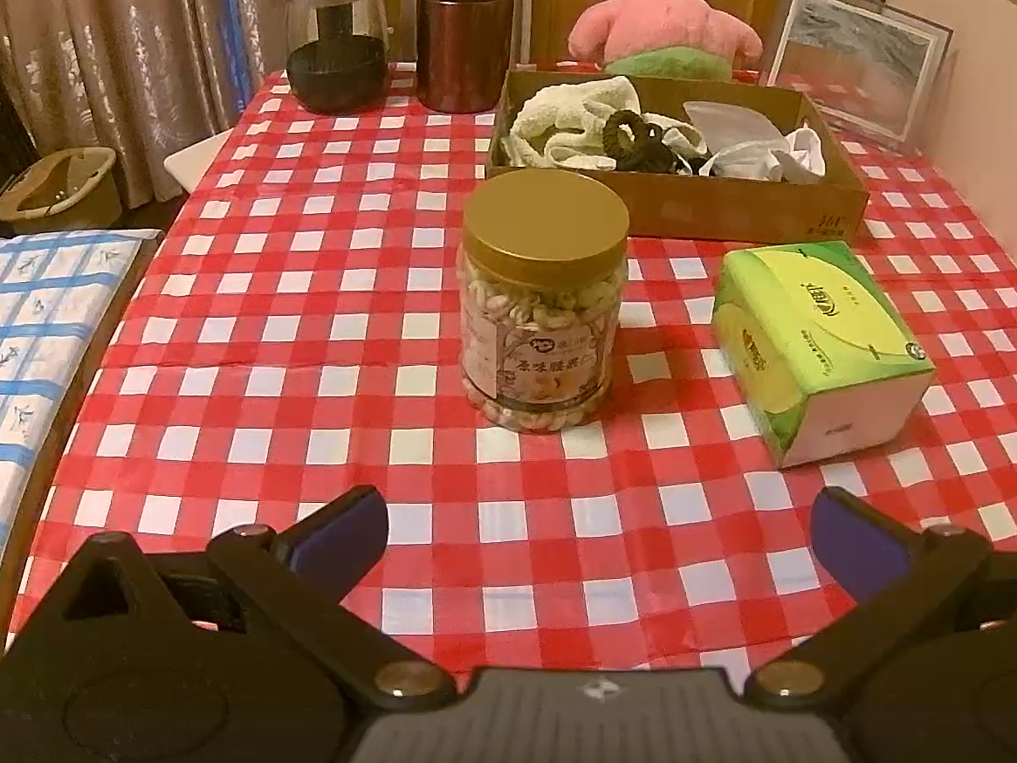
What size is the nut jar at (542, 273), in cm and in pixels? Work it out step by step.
Physical size ≈ 16.2 cm
Endpoints: (542, 170), (542, 431)
Apparent size = 431 − 170 = 261 px
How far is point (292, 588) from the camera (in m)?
0.076
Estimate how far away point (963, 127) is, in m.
0.676
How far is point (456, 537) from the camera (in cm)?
35.3
